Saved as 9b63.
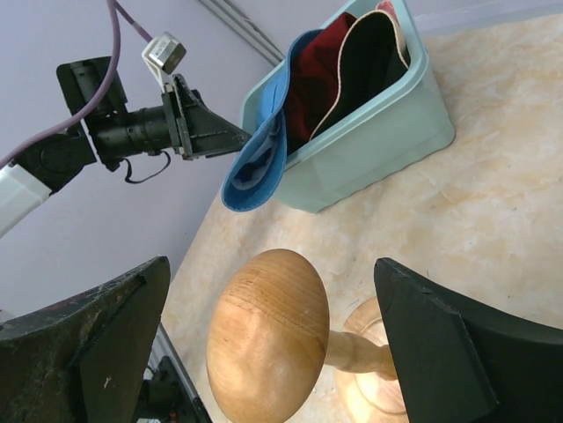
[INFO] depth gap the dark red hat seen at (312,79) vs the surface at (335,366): 4in
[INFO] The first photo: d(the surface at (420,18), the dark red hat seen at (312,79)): 12in
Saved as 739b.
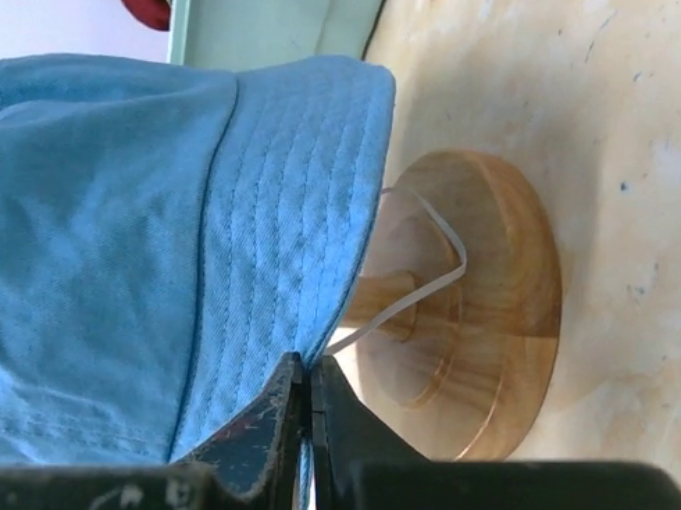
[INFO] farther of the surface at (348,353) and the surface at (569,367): The surface at (348,353)
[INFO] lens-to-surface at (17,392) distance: 6in
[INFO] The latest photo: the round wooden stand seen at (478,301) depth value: 8in
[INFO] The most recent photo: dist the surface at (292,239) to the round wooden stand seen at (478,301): 4in
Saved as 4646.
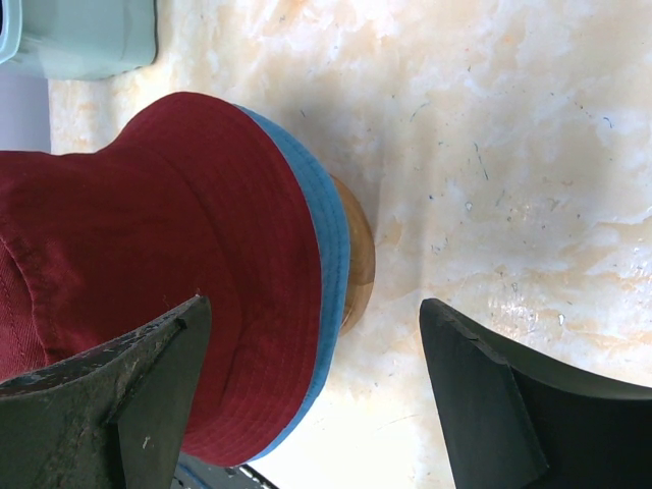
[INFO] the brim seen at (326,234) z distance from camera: 9in
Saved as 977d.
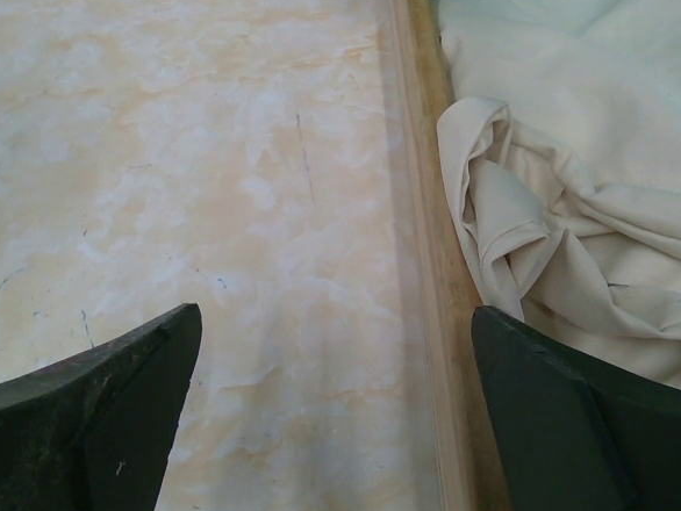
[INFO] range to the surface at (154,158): 10in
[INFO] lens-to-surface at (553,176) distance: 7in
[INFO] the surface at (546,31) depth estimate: 9in
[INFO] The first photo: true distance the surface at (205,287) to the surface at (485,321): 27in
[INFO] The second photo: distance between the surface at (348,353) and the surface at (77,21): 29in
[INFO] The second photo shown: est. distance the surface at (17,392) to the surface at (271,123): 4in
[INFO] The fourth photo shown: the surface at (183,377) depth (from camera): 5in
